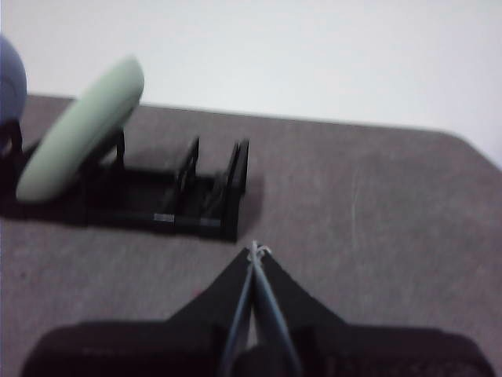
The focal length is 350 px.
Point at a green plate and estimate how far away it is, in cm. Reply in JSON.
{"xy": [79, 137], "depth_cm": 32.1}
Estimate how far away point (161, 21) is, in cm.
70.1
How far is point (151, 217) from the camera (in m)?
0.385
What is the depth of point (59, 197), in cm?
38.1
